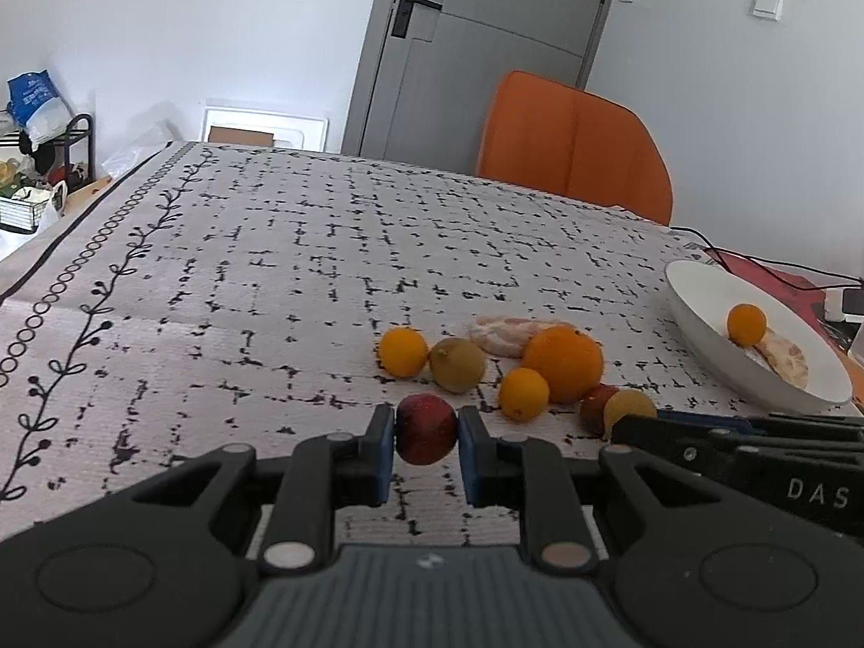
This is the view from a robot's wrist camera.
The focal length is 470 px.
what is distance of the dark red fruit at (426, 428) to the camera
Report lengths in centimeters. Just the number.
13.8
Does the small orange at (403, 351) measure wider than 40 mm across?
no
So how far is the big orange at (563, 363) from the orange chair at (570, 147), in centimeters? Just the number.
75.5
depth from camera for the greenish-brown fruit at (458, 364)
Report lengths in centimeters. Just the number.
21.7
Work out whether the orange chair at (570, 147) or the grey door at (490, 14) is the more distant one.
grey door
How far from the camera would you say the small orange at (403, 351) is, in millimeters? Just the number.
221
